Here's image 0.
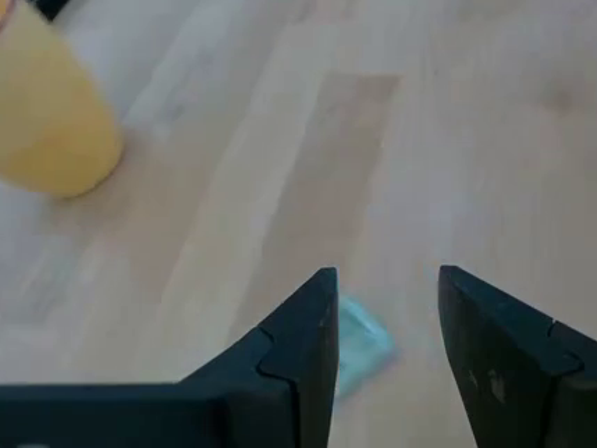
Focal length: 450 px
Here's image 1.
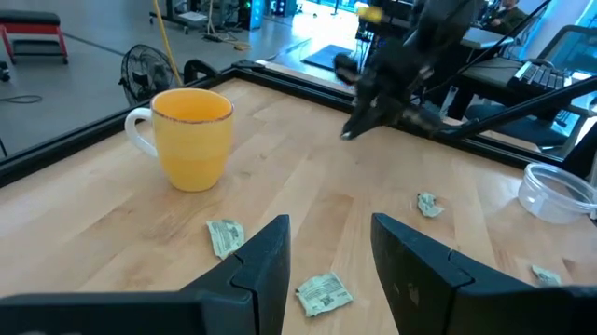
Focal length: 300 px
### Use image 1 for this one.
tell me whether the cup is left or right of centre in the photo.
left

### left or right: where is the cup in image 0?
left

